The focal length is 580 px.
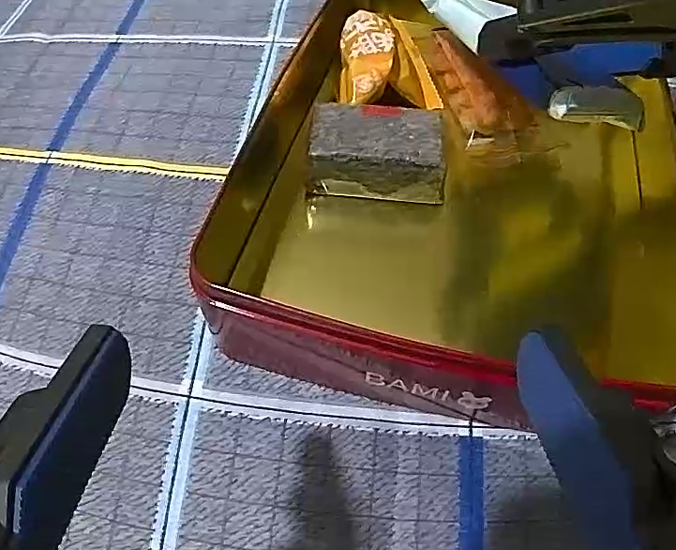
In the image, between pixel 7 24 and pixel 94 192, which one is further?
pixel 7 24

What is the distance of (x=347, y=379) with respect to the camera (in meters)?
0.200

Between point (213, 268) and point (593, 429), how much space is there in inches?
6.06

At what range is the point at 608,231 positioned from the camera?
25.0 centimetres

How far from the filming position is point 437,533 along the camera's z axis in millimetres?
184

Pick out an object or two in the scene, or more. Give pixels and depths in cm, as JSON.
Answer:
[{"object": "brown bar", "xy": [466, 85], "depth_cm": 27.8}, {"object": "red tin", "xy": [330, 339], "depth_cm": 17.7}, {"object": "grey block", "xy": [377, 153], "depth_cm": 23.8}, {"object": "orange snack pack", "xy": [369, 57], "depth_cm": 26.5}]

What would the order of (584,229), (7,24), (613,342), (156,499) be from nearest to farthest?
(156,499)
(613,342)
(584,229)
(7,24)

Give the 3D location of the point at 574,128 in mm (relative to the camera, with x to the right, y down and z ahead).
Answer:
(129, -76, 287)

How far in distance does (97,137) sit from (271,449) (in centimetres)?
18.7

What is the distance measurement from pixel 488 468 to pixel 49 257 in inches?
8.05

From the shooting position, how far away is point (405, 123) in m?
0.247

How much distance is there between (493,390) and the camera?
0.179 meters

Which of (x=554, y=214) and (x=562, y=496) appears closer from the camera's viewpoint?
(x=562, y=496)

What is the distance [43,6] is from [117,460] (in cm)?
34.2

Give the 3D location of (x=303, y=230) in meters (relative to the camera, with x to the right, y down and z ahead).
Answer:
(-0.015, -0.019, 0.251)

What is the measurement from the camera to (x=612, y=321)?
0.741 ft

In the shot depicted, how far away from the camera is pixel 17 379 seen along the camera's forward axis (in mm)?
208

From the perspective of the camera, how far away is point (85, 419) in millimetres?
92
